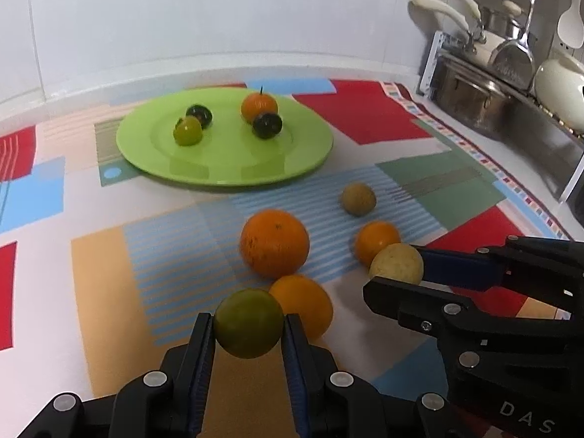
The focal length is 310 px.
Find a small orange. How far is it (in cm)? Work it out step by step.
Location: (296, 294)
Opposite edges: (282, 277), (328, 327)
Size in pixels = sqrt((328 - 282)^2 + (327 - 277)^2) = 68 px
True size ≈ 3.6 cm
Distance from the camera = focal length * true size / size in pixels = 310 * 3.6 / 68 = 16.4 cm
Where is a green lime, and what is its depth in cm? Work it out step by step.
Location: (250, 319)
Opposite edges: (213, 323), (283, 323)
Size in pixels = 283 - 213 = 70 px
True size ≈ 2.6 cm
Distance from the camera = focal length * true size / size in pixels = 310 * 2.6 / 70 = 11.5 cm
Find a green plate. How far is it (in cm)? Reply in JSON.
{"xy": [227, 157], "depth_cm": 27.5}
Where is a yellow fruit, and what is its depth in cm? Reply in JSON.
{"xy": [399, 262], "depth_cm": 13.4}
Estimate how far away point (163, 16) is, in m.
0.296
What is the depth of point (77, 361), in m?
0.141
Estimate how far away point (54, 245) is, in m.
0.195
